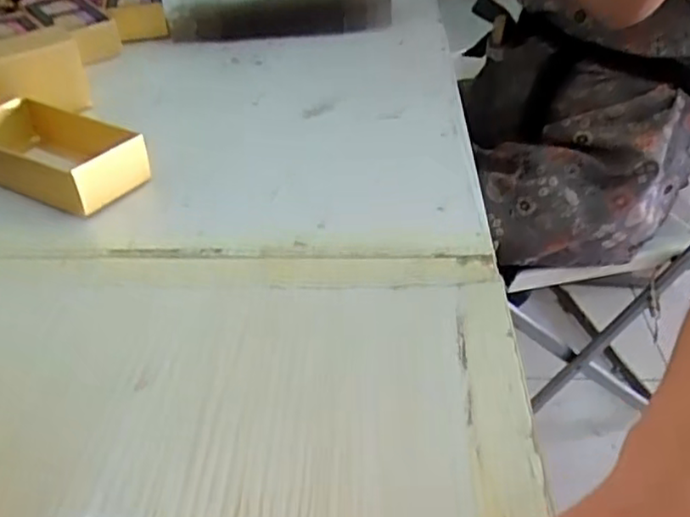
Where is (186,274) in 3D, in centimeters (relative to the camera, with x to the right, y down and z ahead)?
(-8.3, 0.8, 34.5)

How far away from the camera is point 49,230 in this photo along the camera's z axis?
378mm

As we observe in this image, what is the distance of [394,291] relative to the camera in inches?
12.91

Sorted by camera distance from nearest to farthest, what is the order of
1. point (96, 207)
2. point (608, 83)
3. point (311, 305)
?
point (311, 305)
point (96, 207)
point (608, 83)

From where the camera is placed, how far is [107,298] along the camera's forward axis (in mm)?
333

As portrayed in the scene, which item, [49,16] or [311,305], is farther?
[49,16]

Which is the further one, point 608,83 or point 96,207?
point 608,83

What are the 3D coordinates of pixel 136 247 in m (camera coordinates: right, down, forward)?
(-0.115, -0.006, 0.361)

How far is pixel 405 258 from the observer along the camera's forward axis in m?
0.349

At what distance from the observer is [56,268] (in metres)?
0.355

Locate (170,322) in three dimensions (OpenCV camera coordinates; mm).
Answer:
(-85, 31, 320)

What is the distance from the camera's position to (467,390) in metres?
0.278

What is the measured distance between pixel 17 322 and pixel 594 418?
1.082 m

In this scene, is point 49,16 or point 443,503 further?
point 49,16

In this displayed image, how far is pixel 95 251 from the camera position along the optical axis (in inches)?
14.26

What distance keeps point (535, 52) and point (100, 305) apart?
658 mm

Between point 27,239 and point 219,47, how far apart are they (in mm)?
301

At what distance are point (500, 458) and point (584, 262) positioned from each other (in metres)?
0.607

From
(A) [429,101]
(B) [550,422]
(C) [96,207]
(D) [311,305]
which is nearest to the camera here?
(D) [311,305]

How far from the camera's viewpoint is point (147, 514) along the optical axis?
239mm

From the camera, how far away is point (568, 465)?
1.091m

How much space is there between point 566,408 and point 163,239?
1003mm

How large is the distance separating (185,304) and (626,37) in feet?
1.974
